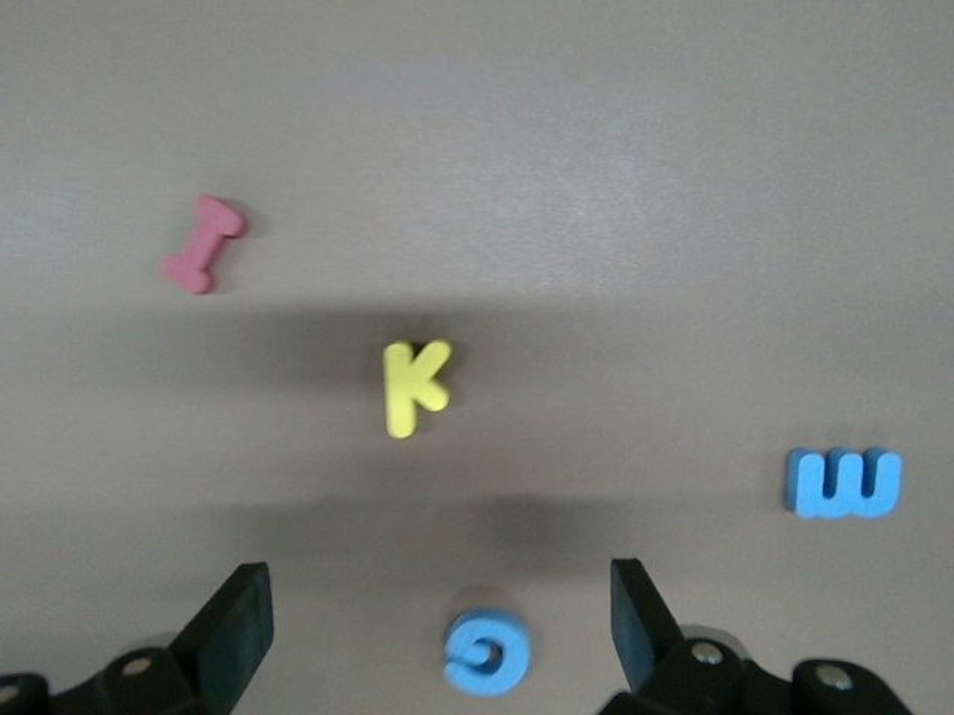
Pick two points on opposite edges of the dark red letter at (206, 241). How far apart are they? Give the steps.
Physical size ≈ 3.3 cm
Edge pixels: (181, 286), (229, 202)
Size in the image = √((229 − 181)² + (286 − 202)²) = 97 px
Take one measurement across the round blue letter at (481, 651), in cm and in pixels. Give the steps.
Physical size ≈ 3.2 cm
Edge pixels: (444, 649), (529, 654)
Size in the image = √((529 − 444)² + (654 − 649)²) = 85 px
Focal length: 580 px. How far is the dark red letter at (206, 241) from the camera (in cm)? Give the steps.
Distance = focal length × physical size ÷ size in the image = 580 × 3.3 ÷ 97 = 19.7 cm
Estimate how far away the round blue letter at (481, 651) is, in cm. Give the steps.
Distance = focal length × physical size ÷ size in the image = 580 × 3.2 ÷ 85 = 21.8 cm
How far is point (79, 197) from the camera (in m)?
0.195
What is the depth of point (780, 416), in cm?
20.6
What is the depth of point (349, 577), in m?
0.217
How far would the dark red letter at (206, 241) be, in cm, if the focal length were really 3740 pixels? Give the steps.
Distance = focal length × physical size ÷ size in the image = 3740 × 3.3 ÷ 97 = 127.2 cm
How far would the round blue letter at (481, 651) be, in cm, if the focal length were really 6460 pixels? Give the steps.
Distance = focal length × physical size ÷ size in the image = 6460 × 3.2 ÷ 85 = 243.2 cm
